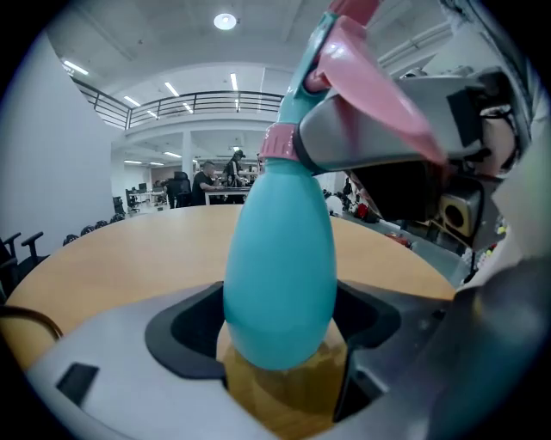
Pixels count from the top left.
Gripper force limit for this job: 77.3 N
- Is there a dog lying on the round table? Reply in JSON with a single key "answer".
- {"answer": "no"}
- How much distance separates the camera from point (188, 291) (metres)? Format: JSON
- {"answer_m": 0.066}
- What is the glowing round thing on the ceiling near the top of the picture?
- a ceiling light
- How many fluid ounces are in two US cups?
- 16 fluid ounces
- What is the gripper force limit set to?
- 77.3 N
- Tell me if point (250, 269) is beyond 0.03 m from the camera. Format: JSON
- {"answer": true}
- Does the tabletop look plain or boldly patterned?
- mostly plain
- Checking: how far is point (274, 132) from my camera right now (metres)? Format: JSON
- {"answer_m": 0.075}
